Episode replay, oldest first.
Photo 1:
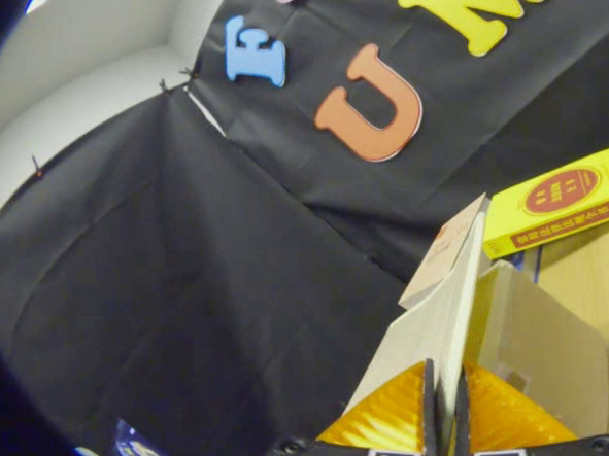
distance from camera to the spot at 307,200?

117.6cm

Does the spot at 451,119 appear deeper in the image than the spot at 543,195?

yep

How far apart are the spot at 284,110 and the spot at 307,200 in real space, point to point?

36.6cm

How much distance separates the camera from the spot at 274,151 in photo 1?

117.0cm

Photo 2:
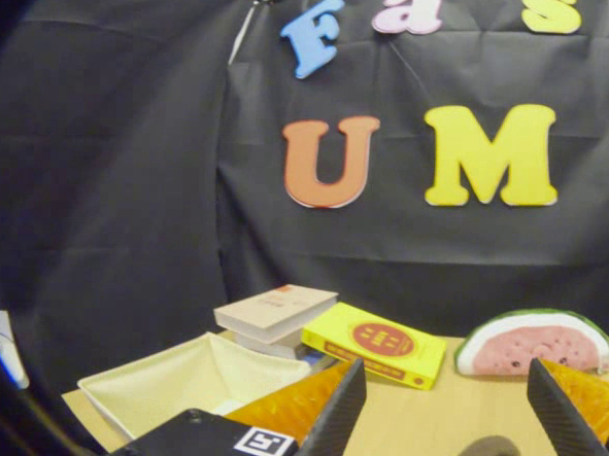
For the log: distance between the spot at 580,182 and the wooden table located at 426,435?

78.3cm

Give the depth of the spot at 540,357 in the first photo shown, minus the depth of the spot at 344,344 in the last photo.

-40.3cm

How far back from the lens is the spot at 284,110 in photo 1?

109.3cm

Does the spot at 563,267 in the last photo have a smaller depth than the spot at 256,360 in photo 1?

yep

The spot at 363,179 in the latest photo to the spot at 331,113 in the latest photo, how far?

28.7cm

